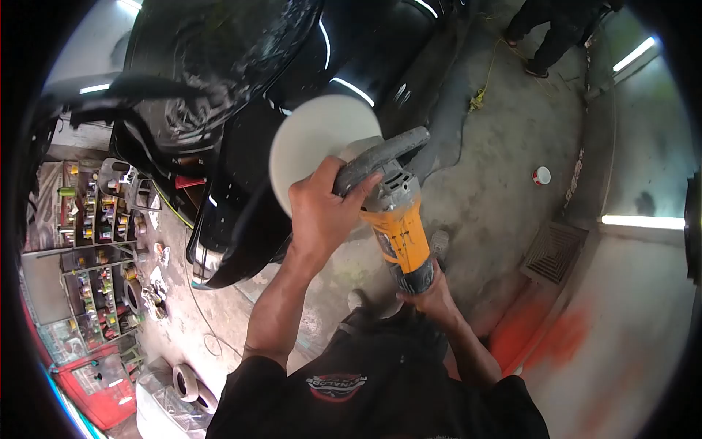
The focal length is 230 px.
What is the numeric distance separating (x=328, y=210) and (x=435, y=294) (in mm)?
278

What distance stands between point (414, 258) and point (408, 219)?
2.80 inches

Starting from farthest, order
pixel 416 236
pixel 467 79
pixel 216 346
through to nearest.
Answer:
pixel 216 346 → pixel 467 79 → pixel 416 236

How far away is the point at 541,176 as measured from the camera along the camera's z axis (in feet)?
3.75

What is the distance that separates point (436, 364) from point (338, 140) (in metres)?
0.64

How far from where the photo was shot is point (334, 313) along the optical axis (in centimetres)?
147.1

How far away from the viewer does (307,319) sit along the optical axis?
5.024ft

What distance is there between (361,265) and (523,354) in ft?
3.56

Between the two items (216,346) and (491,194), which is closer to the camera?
(491,194)

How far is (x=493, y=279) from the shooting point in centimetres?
128.5

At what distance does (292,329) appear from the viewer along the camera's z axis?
0.32 metres

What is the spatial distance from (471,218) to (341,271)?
89.8 centimetres

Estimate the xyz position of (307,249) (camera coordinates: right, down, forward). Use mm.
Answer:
(-68, 25, 254)

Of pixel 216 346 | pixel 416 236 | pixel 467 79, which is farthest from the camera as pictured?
pixel 216 346

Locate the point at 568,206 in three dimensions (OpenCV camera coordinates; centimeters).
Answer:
(152.2, -15.9, 116.7)

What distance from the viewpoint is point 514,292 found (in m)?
1.24

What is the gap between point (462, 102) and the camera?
1.23m

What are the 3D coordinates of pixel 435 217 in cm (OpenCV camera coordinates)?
(41.5, -6.2, 130.7)

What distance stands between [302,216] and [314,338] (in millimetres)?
1562

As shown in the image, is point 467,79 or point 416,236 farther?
point 467,79

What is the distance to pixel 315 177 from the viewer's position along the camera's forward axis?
0.22 meters

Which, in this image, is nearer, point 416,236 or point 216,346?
point 416,236

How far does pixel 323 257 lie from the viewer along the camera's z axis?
0.26 metres
